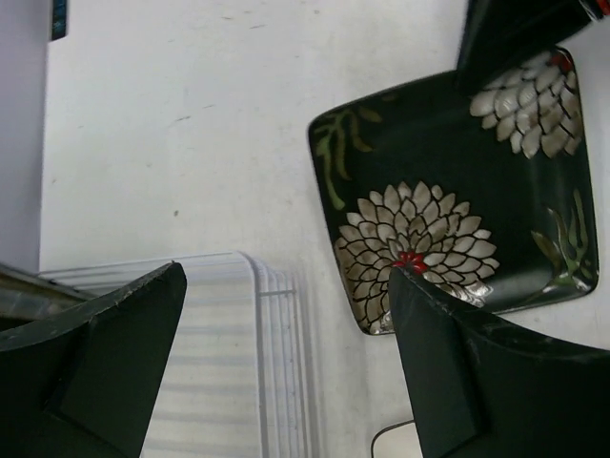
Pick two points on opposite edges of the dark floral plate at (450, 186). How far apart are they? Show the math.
True size ~ 20.3 cm
Edges: (327, 224), (588, 168)
Size in pixels = sqrt((588 - 327)**2 + (224 - 168)**2) = 267 px
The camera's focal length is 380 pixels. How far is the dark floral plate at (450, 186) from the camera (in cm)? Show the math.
Distance = focal length * true size / size in pixels = 380 * 20.3 / 267 = 28.9 cm
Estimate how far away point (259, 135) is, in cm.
40.3
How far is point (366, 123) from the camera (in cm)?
29.1
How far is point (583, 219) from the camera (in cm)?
28.4
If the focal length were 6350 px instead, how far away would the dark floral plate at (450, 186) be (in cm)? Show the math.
Distance = focal length * true size / size in pixels = 6350 * 20.3 / 267 = 482.8 cm
